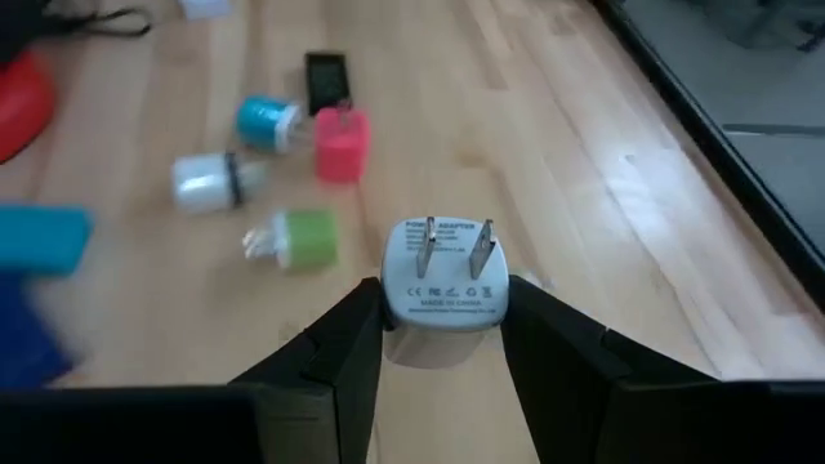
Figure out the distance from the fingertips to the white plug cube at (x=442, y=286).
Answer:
about 0.4 in
